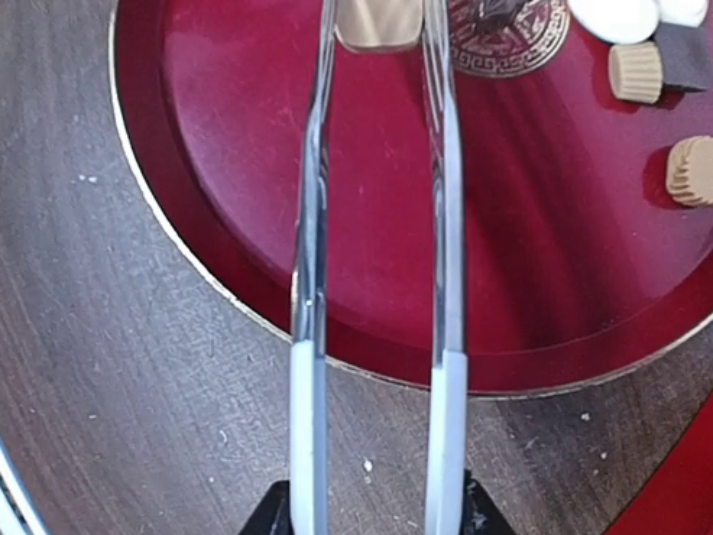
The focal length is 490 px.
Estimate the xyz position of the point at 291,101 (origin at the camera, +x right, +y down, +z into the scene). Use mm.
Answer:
(-25, -64, 182)

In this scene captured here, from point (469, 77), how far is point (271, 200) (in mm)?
90

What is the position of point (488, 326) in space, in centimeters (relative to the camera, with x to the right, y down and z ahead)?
(4.9, 2.2, 17.9)

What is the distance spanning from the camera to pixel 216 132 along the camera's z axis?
18.5cm

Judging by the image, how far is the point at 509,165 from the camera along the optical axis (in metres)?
0.176

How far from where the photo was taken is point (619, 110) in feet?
0.559

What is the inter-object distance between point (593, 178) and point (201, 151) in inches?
6.09

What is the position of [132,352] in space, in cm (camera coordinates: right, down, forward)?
(-9.7, 3.7, 19.6)

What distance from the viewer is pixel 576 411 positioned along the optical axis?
0.590 feet

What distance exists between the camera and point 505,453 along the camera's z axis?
0.601ft

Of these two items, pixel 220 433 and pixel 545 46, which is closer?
pixel 545 46

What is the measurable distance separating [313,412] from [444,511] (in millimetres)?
27

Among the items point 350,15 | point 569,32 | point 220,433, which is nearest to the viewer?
point 350,15

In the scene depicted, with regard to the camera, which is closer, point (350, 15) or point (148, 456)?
point (350, 15)

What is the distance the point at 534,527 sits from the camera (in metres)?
0.183

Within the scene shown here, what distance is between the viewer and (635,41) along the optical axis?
0.150 m

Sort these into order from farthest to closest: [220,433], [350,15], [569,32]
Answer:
[220,433]
[569,32]
[350,15]

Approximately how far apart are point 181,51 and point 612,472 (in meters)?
0.257

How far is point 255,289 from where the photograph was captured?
17.1cm

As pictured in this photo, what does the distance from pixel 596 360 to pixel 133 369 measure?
186mm

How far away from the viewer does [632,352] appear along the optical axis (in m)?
0.156

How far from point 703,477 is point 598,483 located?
0.047 m

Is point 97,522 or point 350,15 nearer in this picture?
point 350,15
